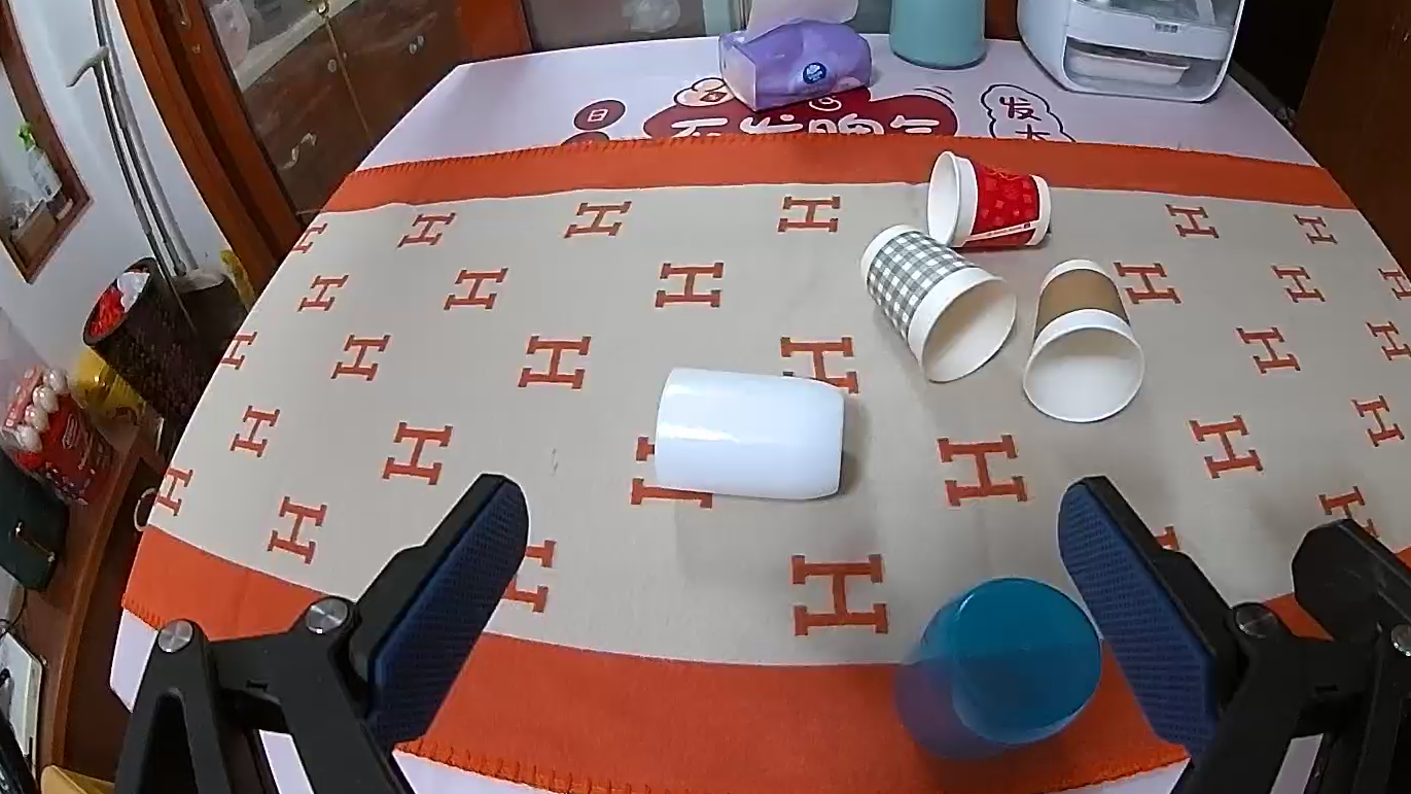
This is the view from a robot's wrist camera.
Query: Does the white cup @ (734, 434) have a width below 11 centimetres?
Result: Yes.
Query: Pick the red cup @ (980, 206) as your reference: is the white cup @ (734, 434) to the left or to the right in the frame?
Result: Left.
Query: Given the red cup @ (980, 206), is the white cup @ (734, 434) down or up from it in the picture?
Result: Down.
